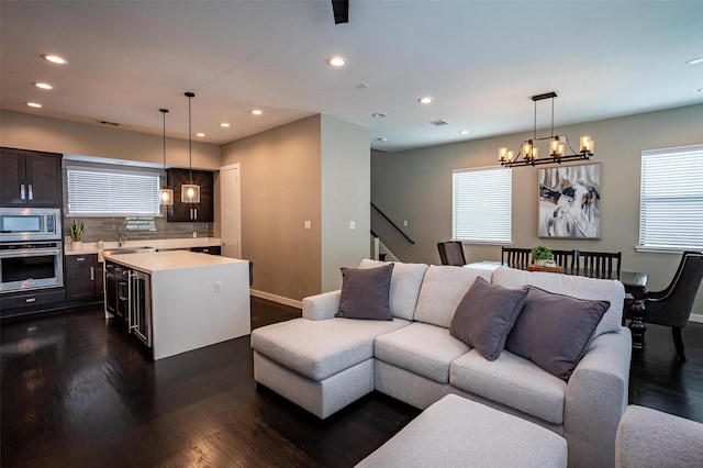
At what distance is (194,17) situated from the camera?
8.27 feet

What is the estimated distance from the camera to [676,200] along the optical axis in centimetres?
469

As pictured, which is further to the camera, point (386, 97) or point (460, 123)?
point (460, 123)

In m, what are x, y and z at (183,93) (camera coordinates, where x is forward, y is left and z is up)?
(4.11, 1.95, 1.63)

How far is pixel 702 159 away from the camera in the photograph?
4512 mm

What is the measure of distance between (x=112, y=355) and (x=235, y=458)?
7.51ft

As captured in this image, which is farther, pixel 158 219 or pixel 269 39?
pixel 158 219

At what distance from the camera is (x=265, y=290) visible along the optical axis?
594cm

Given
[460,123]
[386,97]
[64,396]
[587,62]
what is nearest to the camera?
[64,396]

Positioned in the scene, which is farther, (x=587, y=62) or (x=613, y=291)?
(x=587, y=62)

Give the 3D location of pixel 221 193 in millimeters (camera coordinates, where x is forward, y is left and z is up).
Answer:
(7023, 2596, 800)

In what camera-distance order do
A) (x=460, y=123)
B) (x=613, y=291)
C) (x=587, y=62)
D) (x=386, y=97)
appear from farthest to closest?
(x=460, y=123), (x=386, y=97), (x=587, y=62), (x=613, y=291)

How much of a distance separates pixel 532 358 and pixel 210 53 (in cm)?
344

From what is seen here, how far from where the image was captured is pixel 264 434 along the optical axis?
2.21m

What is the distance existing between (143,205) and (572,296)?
6.91 meters

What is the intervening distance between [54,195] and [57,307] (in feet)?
5.46

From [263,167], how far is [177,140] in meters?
1.89

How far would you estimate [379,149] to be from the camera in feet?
24.9

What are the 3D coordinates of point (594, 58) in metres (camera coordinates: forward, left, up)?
(3.17, -2.19, 1.58)

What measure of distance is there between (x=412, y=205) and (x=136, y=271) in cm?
522

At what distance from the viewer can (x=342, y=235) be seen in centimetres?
525

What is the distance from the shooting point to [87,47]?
9.77 feet

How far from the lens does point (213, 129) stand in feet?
18.8
